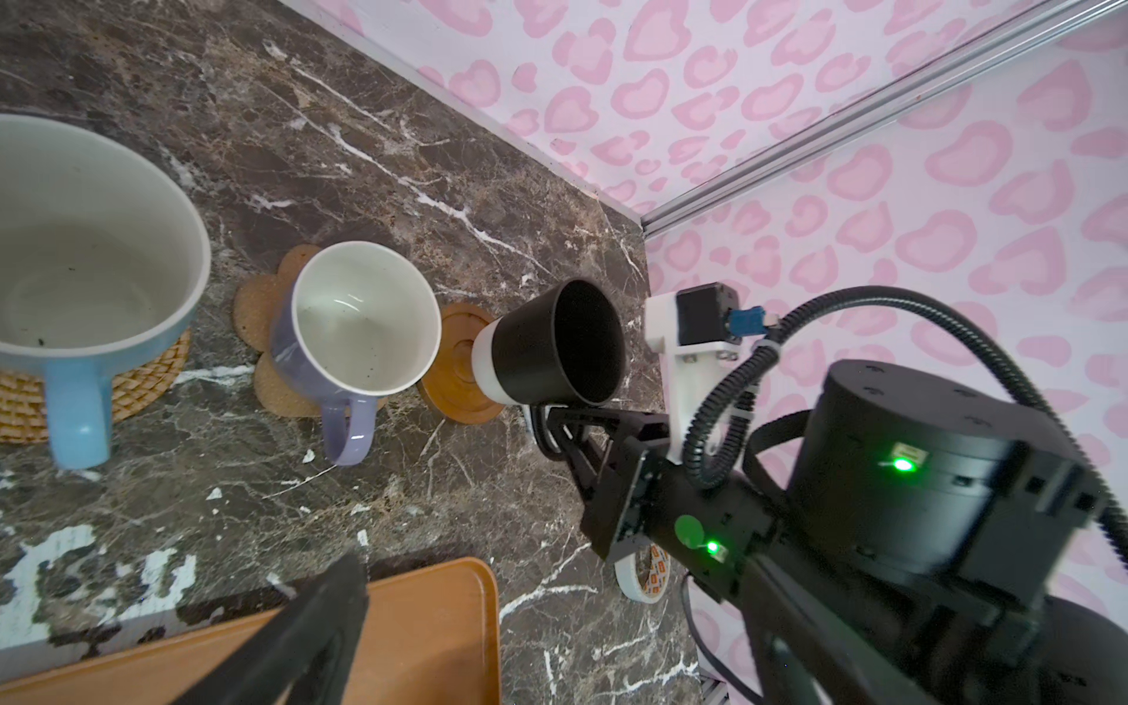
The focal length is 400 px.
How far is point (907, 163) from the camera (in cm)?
51.6
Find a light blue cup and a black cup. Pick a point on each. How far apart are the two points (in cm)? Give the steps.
Light blue cup: pixel (123, 268), depth ≈ 23.0 cm
Black cup: pixel (550, 353), depth ≈ 26.0 cm
Difference in the image plane ≈ 25.3 cm
Depth difference = 26.0 − 23.0 = 3.0 cm
Straight-line distance = √(difference in the image plane² + depth difference²) = √(25.3² + 3.0²) = 25.5 cm
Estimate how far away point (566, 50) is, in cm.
43.7
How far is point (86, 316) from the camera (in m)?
0.21
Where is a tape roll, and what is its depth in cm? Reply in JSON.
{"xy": [644, 591], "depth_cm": 48.0}
